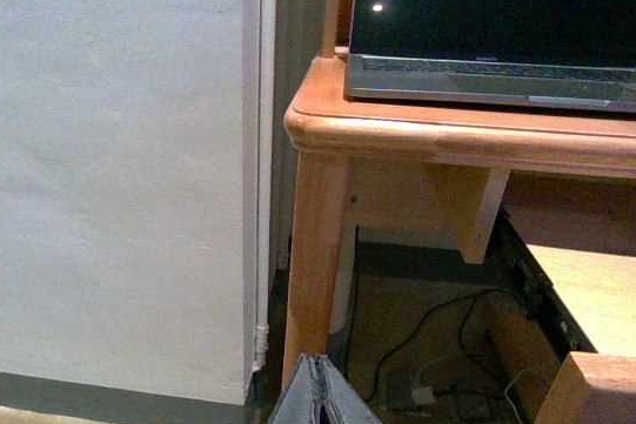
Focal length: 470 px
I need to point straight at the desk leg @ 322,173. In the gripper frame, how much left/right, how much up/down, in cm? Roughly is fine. right: 3 centimeters; down: 4 centimeters
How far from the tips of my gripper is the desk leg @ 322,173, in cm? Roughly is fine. around 26 centimeters
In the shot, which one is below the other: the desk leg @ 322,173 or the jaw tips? the jaw tips
